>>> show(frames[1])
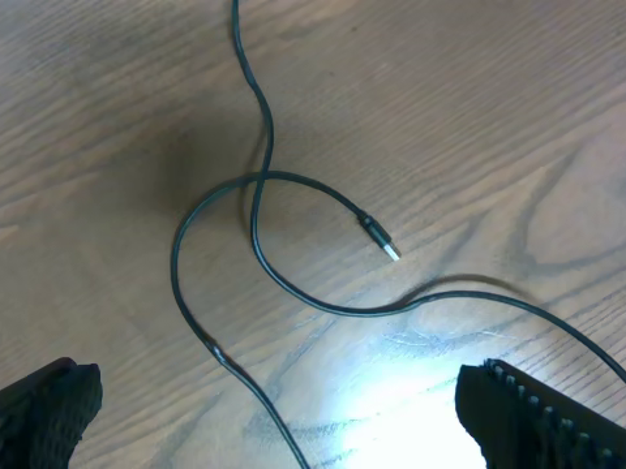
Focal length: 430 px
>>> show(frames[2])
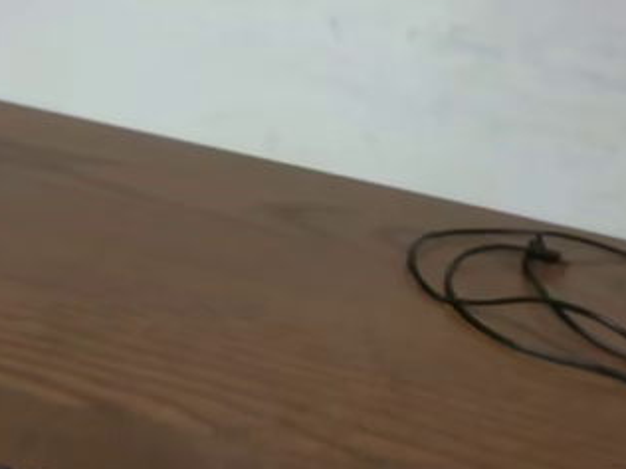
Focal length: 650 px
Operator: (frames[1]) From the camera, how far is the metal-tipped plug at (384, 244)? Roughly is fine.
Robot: Around 298 millimeters.
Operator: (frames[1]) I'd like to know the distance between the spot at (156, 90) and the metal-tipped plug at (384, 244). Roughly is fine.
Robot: Around 204 millimeters.
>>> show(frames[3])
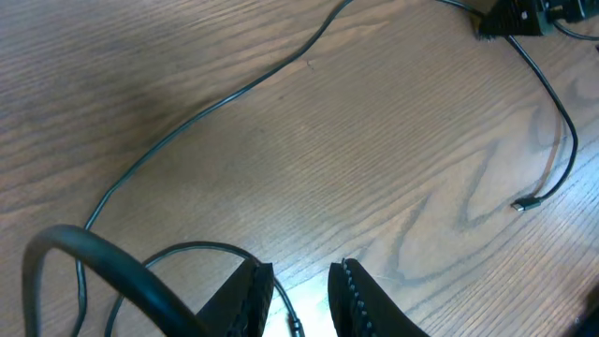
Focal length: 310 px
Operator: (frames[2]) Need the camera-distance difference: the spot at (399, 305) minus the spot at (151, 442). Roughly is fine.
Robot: Around 143 millimeters.
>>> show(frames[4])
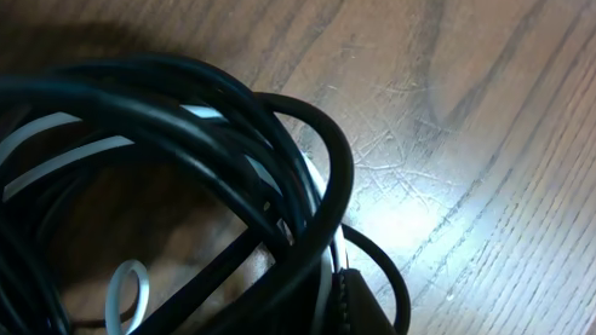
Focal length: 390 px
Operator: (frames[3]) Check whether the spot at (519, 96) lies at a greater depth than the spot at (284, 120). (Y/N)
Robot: Y.
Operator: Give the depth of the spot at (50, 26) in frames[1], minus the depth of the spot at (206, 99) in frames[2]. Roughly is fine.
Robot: -286 millimeters.
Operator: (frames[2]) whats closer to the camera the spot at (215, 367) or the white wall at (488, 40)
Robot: The spot at (215, 367).
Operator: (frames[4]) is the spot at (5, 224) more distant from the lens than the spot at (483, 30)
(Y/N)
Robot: N.
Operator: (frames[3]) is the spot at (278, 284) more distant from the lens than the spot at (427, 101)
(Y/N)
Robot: N.
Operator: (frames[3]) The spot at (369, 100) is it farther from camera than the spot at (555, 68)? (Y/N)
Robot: N.
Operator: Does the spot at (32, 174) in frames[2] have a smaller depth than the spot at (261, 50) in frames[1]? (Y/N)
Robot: N.
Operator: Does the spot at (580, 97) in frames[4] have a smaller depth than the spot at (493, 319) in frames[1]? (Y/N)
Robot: Y.
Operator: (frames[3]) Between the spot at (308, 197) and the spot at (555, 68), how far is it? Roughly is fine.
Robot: Around 366 millimeters.
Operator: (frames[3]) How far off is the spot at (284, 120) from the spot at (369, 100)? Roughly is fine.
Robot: Around 93 millimeters.
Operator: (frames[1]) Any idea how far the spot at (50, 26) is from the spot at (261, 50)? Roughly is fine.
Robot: Around 170 millimeters.
